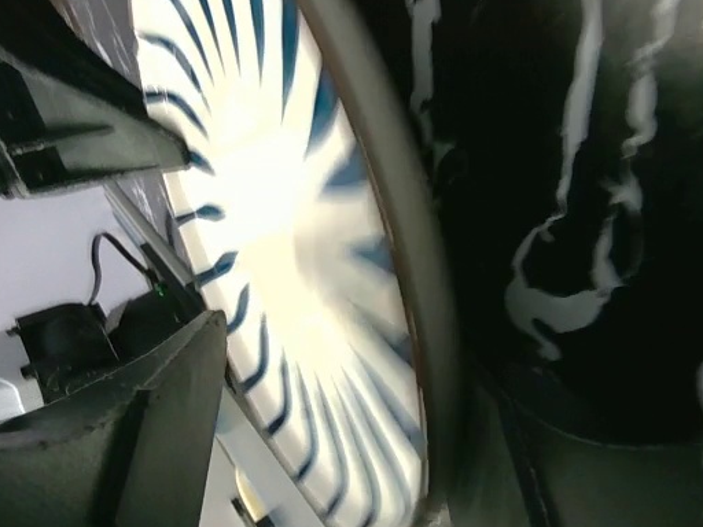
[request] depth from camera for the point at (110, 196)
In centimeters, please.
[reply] 69.8 cm
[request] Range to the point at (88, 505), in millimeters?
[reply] 64 mm
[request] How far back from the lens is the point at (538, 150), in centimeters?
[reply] 9.5 cm
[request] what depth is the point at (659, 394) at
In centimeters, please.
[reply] 9.8 cm
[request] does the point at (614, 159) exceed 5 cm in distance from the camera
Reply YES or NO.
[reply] YES
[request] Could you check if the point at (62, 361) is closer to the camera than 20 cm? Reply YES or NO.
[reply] NO
